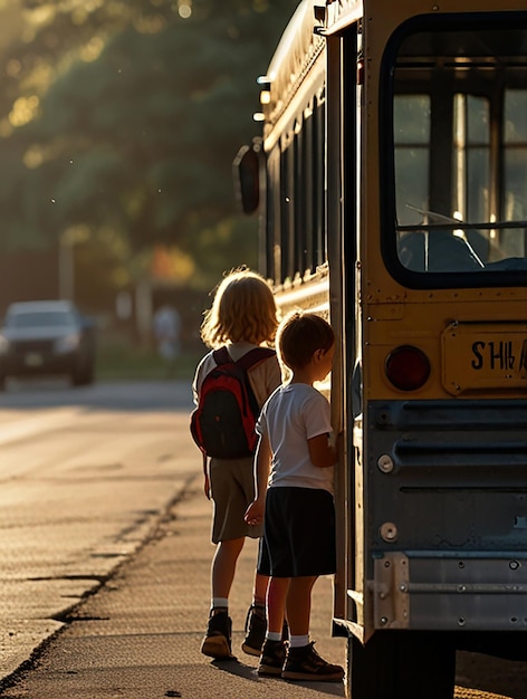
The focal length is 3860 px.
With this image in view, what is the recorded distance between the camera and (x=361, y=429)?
1184 centimetres

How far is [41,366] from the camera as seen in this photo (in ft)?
244

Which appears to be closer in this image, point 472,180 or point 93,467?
point 472,180

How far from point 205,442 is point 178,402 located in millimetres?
43664

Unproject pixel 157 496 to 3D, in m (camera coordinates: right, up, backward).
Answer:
(-0.80, -1.12, -29.42)

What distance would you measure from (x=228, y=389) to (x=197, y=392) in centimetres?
35

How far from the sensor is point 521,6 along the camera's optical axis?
472 inches

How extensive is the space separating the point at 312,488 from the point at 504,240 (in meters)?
1.20

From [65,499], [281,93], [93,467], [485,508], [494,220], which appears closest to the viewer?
[485,508]

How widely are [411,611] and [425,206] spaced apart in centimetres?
237

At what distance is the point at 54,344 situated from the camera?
74375 millimetres

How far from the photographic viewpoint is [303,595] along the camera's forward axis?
14094mm

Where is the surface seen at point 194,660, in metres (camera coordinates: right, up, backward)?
(-0.28, -1.25, -15.49)

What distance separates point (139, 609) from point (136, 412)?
35.4 metres

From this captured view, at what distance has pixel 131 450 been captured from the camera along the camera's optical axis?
127ft

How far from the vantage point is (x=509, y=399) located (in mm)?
11680

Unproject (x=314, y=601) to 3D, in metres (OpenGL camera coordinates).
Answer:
(0.25, -1.25, -19.16)

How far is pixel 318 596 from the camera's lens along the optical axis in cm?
1955

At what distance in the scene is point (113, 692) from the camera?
556 inches

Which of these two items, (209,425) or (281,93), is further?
(281,93)

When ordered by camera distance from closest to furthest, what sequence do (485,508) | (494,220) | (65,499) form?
(485,508)
(494,220)
(65,499)

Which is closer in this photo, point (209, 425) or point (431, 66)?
point (431, 66)

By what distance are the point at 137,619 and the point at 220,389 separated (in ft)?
9.13
